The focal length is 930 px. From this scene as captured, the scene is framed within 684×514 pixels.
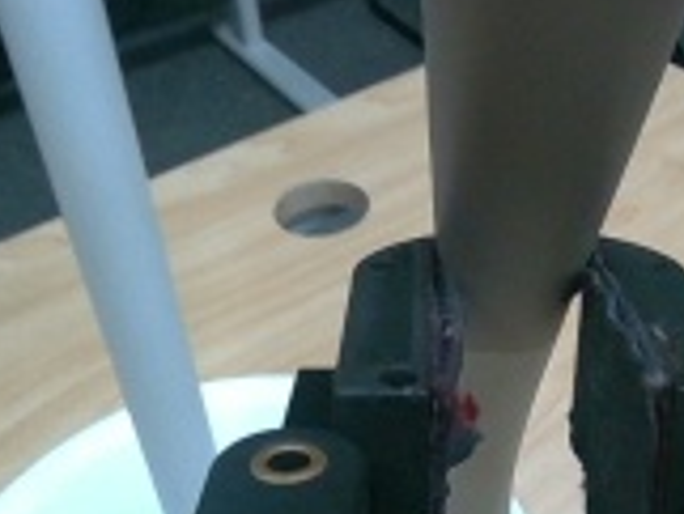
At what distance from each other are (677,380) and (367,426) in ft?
0.084

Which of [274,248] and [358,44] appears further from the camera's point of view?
[358,44]

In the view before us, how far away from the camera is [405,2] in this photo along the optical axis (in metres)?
2.162

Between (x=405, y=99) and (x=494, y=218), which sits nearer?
(x=494, y=218)

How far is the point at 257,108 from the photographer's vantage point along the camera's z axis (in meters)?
1.815

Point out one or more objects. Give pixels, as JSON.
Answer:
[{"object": "white slotted spatula", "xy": [545, 99]}]

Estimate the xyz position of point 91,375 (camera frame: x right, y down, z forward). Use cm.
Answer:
(-10.8, 5.2, 41.0)

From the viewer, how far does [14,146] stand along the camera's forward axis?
172.6 cm

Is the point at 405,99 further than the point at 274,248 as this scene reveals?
Yes

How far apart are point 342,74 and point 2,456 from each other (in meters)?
1.626

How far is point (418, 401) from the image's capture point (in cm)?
7.5

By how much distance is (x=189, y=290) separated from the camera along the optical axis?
449mm

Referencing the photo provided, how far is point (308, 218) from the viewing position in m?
0.484

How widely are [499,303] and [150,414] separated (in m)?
0.161

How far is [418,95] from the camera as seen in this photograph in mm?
570

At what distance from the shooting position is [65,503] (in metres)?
0.345

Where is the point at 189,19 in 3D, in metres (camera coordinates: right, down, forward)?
(-0.337, -0.531, 2.124)
